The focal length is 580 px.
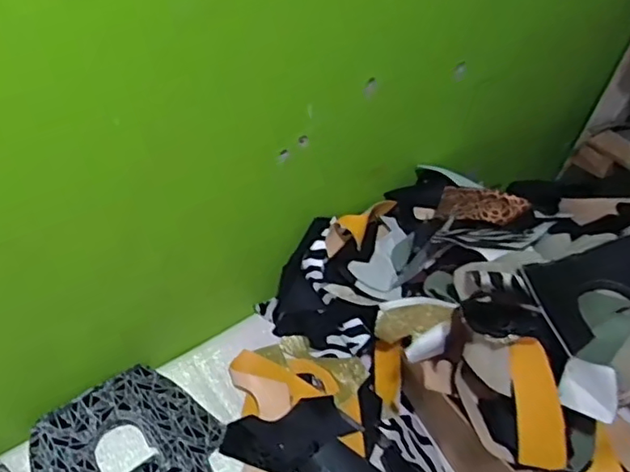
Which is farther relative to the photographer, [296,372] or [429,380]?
[296,372]

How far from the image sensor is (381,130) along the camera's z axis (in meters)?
0.790

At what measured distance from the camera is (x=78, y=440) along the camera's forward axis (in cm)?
60.5

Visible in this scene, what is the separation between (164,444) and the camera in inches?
24.14

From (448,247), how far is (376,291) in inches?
3.81

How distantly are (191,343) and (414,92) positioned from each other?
17.76 inches

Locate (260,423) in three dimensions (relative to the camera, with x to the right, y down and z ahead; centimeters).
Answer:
(-6.6, 21.7, 66.4)

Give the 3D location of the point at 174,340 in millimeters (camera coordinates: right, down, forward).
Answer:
(-182, 134, 724)

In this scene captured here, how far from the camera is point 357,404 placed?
68.1cm

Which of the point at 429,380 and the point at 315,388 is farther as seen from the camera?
the point at 315,388

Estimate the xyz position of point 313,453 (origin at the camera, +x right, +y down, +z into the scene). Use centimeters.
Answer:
(-0.4, 24.4, 64.8)

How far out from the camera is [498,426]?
597 millimetres

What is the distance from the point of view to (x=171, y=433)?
2.041 ft

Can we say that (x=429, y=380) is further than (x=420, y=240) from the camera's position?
No

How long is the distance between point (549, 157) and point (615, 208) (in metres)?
0.470

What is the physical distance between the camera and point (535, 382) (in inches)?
22.56

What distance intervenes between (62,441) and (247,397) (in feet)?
0.704

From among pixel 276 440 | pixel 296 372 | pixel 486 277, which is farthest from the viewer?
pixel 296 372

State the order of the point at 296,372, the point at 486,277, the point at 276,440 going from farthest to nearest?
the point at 296,372 > the point at 276,440 > the point at 486,277

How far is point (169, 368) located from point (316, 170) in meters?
0.312

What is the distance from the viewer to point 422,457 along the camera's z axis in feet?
2.176

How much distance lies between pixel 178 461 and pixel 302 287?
261 mm

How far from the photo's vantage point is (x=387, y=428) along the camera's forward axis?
2.083 feet
